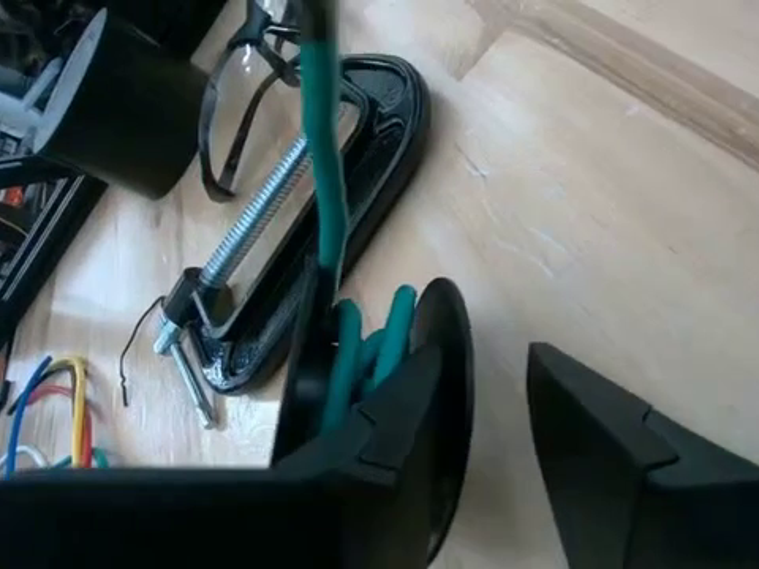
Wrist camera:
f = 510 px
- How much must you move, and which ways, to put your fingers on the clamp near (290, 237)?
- Left 0.067 m / up 0.002 m / forward 0.093 m
